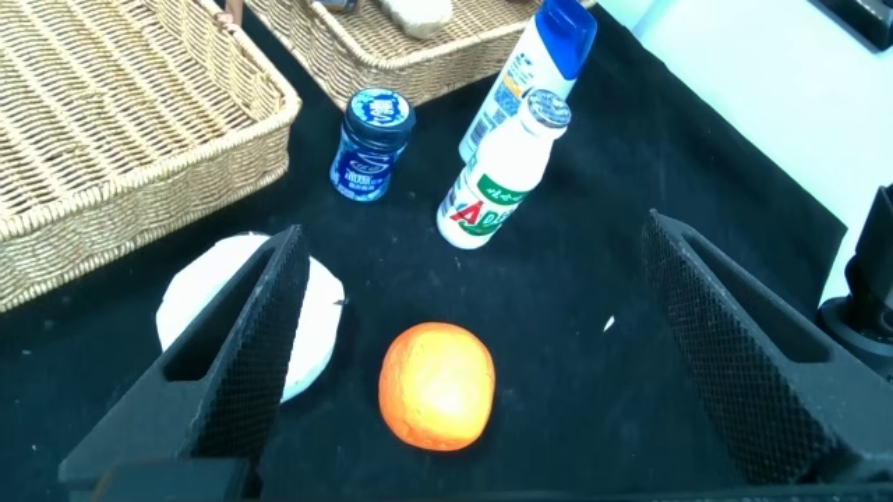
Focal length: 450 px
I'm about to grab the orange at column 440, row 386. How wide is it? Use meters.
About 0.068 m
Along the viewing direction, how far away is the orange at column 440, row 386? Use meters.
About 0.249 m
